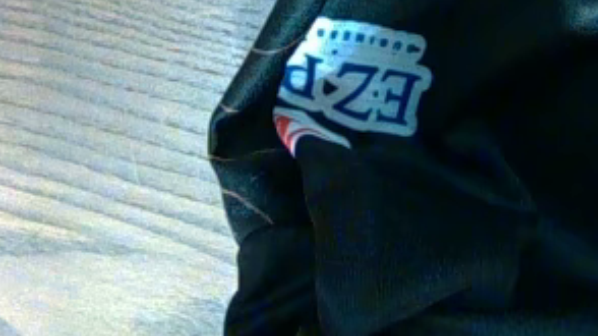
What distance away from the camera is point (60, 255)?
0.703ft

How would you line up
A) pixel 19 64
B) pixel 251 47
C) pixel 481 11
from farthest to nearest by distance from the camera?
pixel 19 64, pixel 251 47, pixel 481 11

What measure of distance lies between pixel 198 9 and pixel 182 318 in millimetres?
102

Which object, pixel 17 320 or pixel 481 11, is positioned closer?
pixel 481 11

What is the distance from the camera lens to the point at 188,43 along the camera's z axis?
0.165 meters

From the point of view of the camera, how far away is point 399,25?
14.3 cm

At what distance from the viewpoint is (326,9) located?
14.4 cm

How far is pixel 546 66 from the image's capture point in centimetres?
14.1

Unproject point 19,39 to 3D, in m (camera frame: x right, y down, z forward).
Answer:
(-0.074, -0.034, 0.178)

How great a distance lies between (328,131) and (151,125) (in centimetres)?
5.5

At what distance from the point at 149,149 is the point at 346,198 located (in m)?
0.071

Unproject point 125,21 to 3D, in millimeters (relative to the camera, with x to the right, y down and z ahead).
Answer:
(-43, -37, 167)

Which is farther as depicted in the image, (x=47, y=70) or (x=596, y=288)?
(x=47, y=70)

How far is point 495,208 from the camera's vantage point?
15.0cm

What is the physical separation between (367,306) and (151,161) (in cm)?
9.6

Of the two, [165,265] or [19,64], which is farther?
[165,265]

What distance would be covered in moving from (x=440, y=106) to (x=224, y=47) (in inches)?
2.15

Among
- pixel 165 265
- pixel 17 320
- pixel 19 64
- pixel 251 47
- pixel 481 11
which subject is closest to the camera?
pixel 481 11

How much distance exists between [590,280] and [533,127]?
39 millimetres

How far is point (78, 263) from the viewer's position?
0.703 feet

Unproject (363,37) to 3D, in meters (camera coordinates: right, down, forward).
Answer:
(0.014, -0.029, 0.144)

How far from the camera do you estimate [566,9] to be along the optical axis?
0.438 feet

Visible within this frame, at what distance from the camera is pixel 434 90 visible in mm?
147
